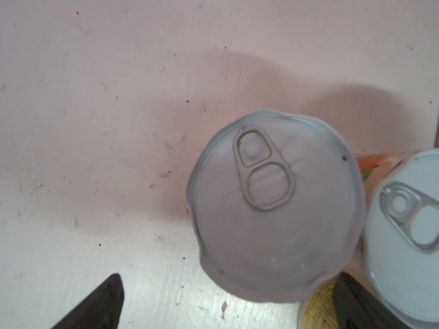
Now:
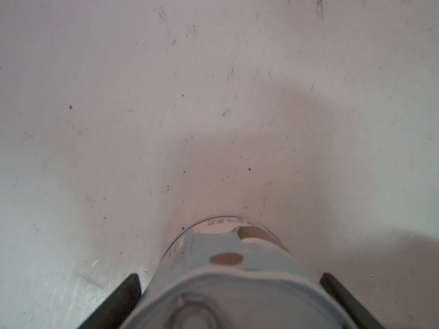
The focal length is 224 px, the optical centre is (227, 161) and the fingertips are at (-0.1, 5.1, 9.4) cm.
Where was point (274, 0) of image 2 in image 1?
out of view
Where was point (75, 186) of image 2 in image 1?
[90, 75]
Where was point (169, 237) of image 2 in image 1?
[170, 107]
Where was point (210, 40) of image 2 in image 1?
out of view
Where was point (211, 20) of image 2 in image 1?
out of view
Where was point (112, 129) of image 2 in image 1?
[113, 27]
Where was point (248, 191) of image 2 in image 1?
[227, 65]
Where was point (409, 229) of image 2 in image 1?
[355, 81]
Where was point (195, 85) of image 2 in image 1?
out of view
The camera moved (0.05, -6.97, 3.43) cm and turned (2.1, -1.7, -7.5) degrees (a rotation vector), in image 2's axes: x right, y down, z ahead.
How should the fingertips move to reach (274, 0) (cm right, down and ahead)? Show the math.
Match in image 1: out of view, so can't triangulate
Depth by eye ≈ 12.2 cm
Right of the camera ≈ 2.6 cm
Down from the camera ≈ -8.3 cm
From the fingertips = (right, down, depth) - fingertips = (2.6, -8.3, 12.2) - (-0.1, 5.1, 9.4) = (2.7, -13.4, 2.8) cm
Between the fingers? no
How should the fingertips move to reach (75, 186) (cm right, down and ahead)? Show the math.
Match in image 1: (90, 75)
Lens distortion: small
Without the rotation = (90, 75) rotated by (-2.1, 1.7, 7.5) degrees = (112, 70)
Parallax in y = 70 - 186 = -116 px
Pixels from centre = 70 - 161 = -91 px
Depth = (focal length × move down - pixels from centre × move ahead) / parallax = (224 × (-6.97) - (-91) × 3.43) / (-116) = (-1561.28 - (-312.13)) / (-116) = -1249.15 / (-116) = 10.8 cm
Right of the camera = (x - centre x) × depth / focal length = (75 - 227) × 10.8 / 224 = -7.3 cm
Down from the camera = (y - centre y) × depth / focal length = (186 - 161) × 10.8 / 224 = 1.2 cm
From the fingertips = (right, down, depth) - fingertips = (-7.3, 1.2, 10.8) - (-0.1, 5.1, 9.4) = (-7.2, -3.9, 1.4) cm
Between the fingers? no
